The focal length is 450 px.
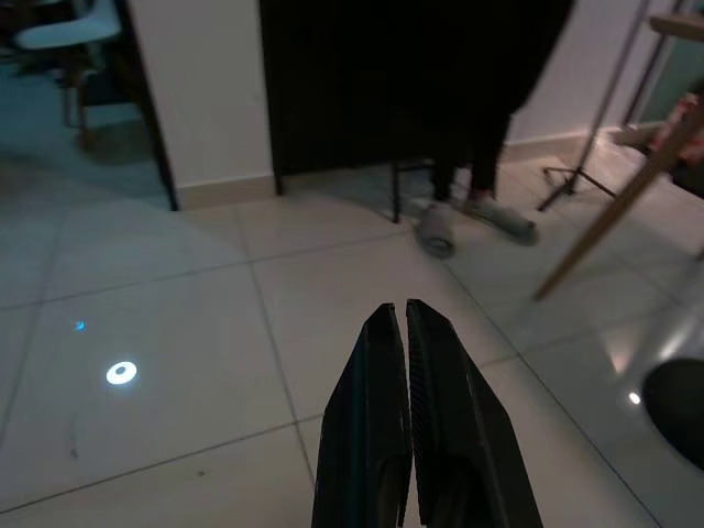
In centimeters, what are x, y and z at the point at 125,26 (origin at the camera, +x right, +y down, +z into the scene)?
(-57.9, -59.1, 112.0)

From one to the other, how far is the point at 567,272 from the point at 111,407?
1103 millimetres

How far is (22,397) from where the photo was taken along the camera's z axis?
92.5cm

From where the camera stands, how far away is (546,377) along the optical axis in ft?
3.35

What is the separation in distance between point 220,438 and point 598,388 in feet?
2.73

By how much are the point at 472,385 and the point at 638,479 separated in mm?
1016

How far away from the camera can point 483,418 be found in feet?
0.23

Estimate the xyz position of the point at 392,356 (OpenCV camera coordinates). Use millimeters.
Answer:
(7, 17, 80)

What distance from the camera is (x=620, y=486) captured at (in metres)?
0.84

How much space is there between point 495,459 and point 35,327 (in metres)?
1.29

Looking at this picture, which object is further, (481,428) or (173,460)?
(173,460)

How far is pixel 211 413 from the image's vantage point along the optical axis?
905 mm

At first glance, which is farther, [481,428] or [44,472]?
[44,472]

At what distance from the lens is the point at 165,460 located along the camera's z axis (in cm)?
83.4

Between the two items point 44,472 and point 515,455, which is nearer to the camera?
point 515,455

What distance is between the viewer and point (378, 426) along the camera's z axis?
0.215 feet

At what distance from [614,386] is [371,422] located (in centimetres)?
115.3

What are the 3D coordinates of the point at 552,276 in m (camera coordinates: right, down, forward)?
(0.525, 0.044, 1.174)

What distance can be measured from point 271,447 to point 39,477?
0.42 meters

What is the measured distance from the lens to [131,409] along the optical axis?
2.977 ft

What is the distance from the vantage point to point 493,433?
0.07m
